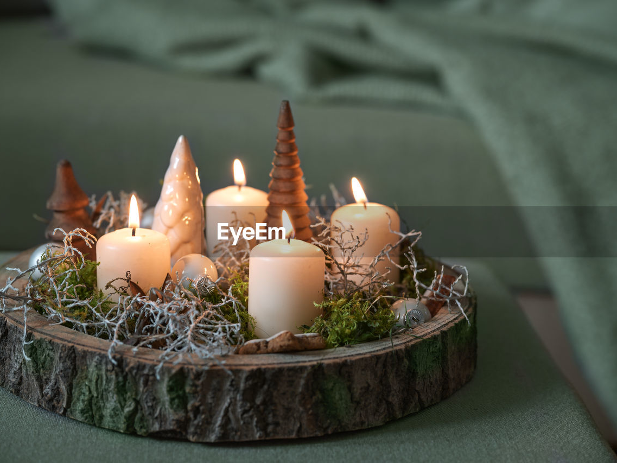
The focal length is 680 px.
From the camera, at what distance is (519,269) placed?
1.57 m

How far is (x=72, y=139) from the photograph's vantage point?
1513 millimetres

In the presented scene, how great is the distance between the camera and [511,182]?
137 centimetres

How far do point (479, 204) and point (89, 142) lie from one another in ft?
2.89

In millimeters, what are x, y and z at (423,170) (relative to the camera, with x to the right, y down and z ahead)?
(253, -136, 1511)

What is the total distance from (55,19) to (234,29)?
84 cm

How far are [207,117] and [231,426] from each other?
1002 mm

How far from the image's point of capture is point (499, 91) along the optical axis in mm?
1469

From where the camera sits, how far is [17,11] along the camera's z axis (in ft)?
7.27

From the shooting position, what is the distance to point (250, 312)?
685 mm

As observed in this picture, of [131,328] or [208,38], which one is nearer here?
[131,328]

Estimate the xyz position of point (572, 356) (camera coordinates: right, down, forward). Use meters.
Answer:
(0.56, 0.26, 1.45)

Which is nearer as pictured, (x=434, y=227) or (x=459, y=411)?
(x=459, y=411)

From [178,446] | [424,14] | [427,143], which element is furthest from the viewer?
[424,14]

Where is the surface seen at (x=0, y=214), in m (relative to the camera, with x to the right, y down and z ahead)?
(-0.71, -0.04, 1.57)

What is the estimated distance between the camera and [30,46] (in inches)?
74.0

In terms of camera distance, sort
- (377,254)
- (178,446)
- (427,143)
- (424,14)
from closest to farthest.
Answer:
(178,446) < (377,254) < (427,143) < (424,14)

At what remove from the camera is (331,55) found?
1646mm

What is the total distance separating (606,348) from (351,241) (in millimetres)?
638

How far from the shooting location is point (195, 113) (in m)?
1.50

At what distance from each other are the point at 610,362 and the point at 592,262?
191mm

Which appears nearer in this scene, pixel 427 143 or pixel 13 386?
pixel 13 386

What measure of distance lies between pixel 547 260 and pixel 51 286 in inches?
36.3
